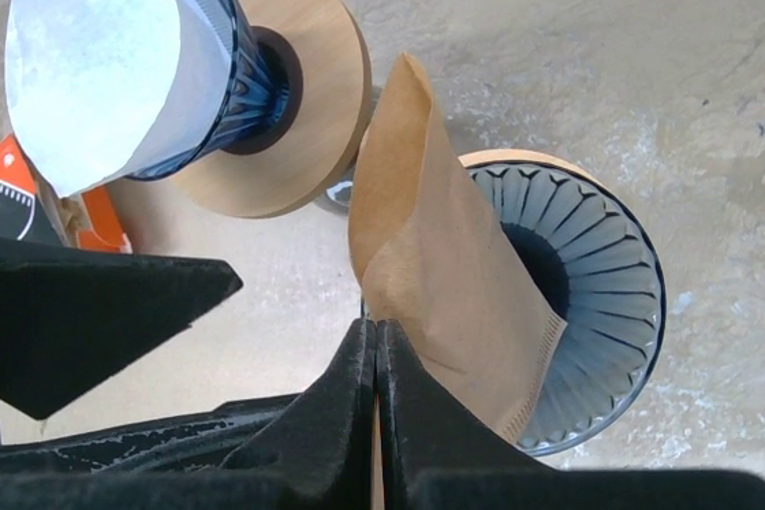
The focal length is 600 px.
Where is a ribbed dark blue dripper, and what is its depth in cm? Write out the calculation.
Location: (600, 290)
Edge pixels: (554, 165), (603, 428)
Size in pixels = sqrt((603 - 554)**2 + (428 - 165)**2) = 268 px
Actual size ~ 10.3 cm
Distance = focal length * actual size / size in pixels = 600 * 10.3 / 268 = 23.1 cm
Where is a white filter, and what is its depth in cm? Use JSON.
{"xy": [115, 71], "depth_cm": 20.8}
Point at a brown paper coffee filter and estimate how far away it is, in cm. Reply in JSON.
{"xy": [443, 263], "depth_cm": 15.9}
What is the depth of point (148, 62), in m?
0.198
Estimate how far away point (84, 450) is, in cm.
11.6
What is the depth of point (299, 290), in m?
0.440
